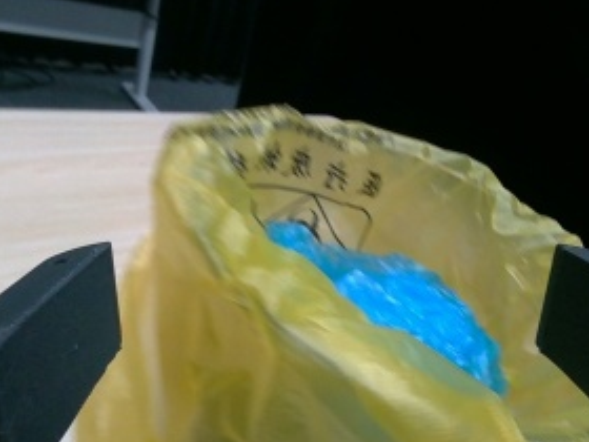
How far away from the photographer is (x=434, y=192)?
0.23 metres

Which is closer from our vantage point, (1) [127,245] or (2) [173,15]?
(1) [127,245]

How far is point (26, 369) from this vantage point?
0.203ft

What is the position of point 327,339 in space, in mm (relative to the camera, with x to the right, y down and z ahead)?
(6, 22, 85)

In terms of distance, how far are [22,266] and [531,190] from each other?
4.372 ft

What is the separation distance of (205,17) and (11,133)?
2.34 metres

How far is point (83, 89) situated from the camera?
7.074 ft

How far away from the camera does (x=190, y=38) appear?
2549 mm

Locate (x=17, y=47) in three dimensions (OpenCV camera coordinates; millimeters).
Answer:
(-1321, -829, 2162)

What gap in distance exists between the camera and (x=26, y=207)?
35.3 cm

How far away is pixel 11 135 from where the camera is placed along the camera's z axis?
42.6 centimetres

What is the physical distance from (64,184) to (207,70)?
2.49 metres

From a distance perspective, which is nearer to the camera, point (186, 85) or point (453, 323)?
point (453, 323)

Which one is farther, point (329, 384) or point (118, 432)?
point (118, 432)

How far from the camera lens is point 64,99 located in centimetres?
200.5

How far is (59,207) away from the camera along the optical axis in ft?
1.20

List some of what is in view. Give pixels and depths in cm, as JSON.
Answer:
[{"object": "bag", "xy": [285, 333], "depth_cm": 8.5}]
